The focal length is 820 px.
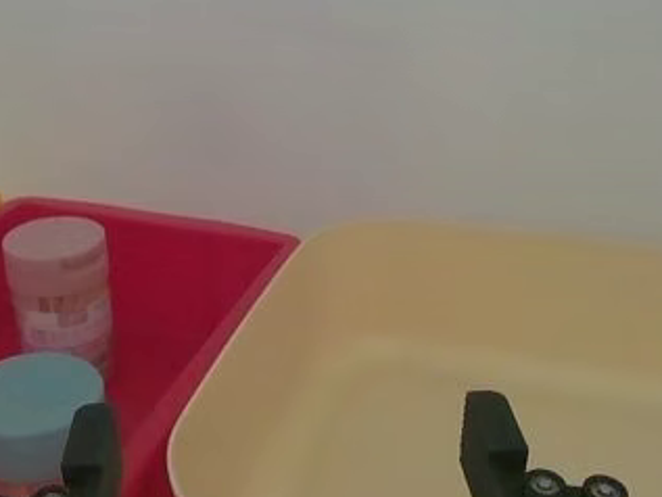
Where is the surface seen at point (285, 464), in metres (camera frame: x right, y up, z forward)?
(-0.021, -0.099, 0.374)

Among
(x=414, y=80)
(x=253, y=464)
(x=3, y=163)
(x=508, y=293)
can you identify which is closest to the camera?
(x=253, y=464)

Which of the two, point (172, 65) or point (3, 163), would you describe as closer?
point (172, 65)

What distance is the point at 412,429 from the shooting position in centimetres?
40.3

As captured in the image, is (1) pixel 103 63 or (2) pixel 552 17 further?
(1) pixel 103 63

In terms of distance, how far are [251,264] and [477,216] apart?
0.499 ft

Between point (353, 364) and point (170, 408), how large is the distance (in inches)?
6.64

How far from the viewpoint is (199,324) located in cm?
45.7

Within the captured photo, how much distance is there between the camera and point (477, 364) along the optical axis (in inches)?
17.67

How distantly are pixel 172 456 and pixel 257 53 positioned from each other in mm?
304

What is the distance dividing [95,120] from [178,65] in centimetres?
7.5

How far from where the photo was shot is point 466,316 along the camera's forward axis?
0.448 meters

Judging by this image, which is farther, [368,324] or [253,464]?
[368,324]

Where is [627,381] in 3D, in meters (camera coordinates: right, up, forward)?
(0.152, -0.069, 0.438)

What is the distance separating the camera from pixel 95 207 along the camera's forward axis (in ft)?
1.499

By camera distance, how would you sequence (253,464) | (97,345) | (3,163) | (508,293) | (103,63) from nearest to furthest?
(253,464) → (97,345) → (508,293) → (103,63) → (3,163)

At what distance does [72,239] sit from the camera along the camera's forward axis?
0.389 meters

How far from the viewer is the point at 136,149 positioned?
0.545 metres

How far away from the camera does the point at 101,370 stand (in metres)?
0.409

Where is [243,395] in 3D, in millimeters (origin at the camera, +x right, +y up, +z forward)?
(-36, -60, 334)

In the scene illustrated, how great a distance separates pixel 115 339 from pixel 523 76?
271 millimetres

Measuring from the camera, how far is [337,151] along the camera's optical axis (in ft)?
1.680

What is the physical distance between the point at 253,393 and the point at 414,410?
0.101 meters
